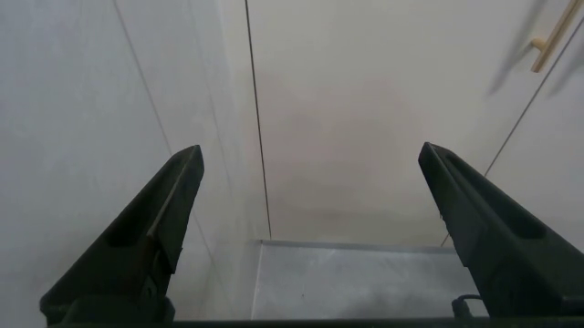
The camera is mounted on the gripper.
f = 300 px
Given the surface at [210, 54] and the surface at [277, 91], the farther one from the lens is the surface at [277, 91].
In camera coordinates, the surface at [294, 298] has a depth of 70.8 cm.
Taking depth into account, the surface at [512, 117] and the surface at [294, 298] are 56.9 cm apart.
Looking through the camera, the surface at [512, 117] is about 40.6 cm away.
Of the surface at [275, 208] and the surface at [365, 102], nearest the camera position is the surface at [365, 102].
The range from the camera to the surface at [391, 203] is 54.1 cm.
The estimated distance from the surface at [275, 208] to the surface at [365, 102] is 25.8 cm.
